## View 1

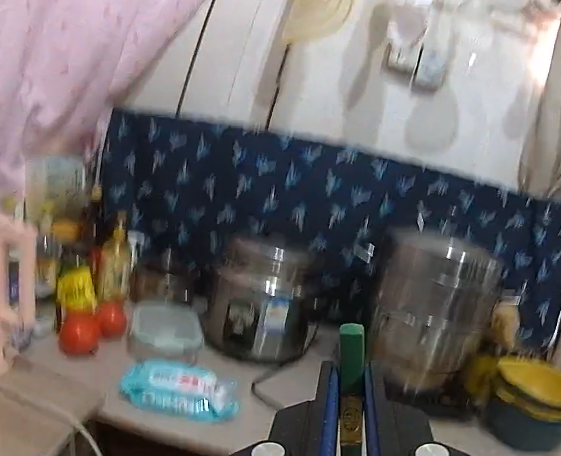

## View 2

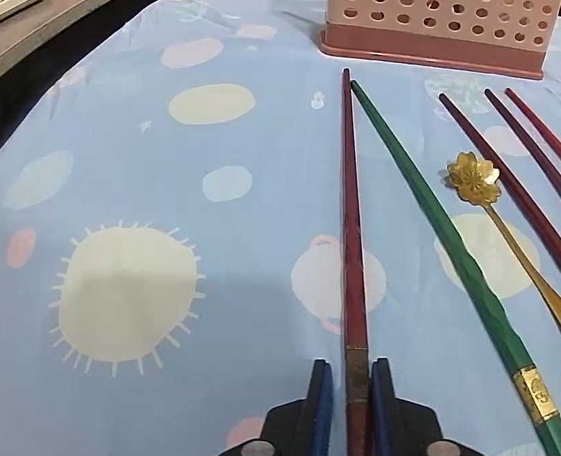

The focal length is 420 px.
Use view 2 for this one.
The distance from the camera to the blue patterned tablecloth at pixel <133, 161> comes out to 0.209 m.
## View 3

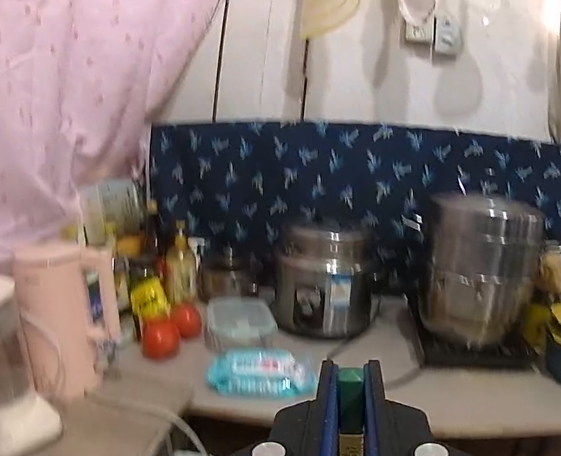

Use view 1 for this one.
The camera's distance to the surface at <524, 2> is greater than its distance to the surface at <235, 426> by 0.473 m.
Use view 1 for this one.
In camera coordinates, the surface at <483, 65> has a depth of 1.151 m.
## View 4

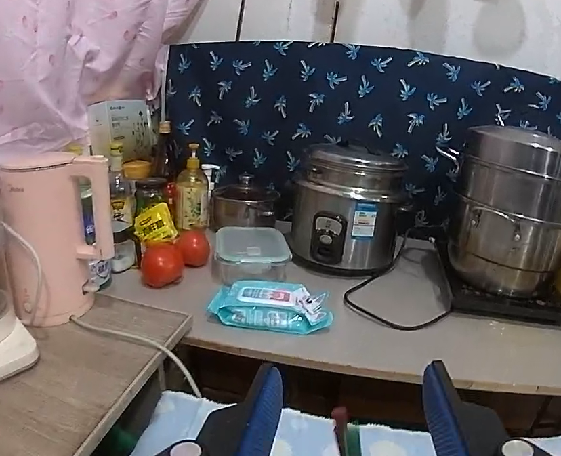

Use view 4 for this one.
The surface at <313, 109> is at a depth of 1.084 m.
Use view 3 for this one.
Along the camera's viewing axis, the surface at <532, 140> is 1.039 m out.
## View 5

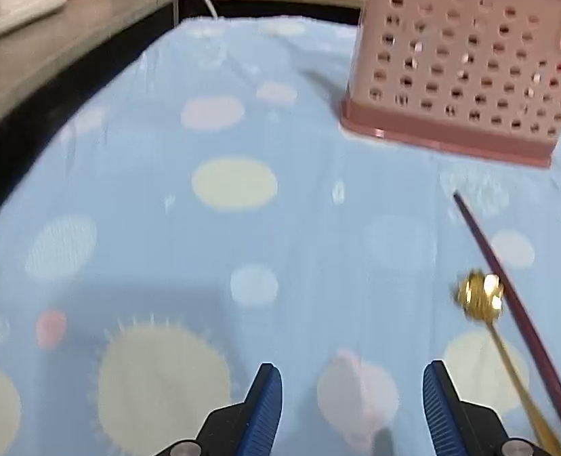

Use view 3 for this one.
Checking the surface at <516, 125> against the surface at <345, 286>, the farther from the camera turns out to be the surface at <516, 125>.
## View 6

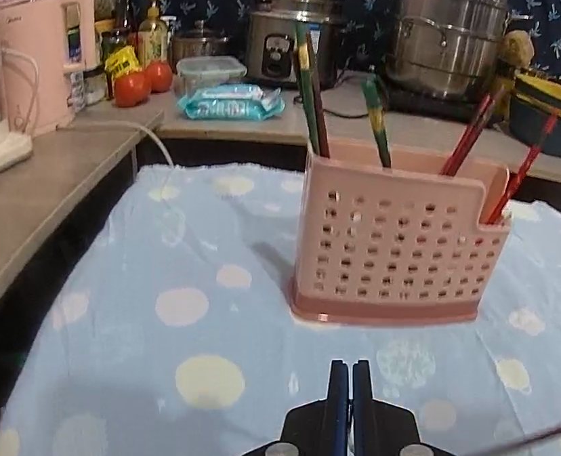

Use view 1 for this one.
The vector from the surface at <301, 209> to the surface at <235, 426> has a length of 0.629 m.
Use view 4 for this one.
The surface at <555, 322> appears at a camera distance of 0.708 m.
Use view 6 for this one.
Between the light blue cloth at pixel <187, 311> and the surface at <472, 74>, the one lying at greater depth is the surface at <472, 74>.
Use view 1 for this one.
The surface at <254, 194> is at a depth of 1.132 m.
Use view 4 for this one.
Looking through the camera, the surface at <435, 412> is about 0.095 m away.
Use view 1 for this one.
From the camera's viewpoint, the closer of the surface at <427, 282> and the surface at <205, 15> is the surface at <427, 282>.
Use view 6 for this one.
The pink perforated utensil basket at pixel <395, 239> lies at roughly 0.322 m from the camera.
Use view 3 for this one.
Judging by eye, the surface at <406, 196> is 1.134 m from the camera.
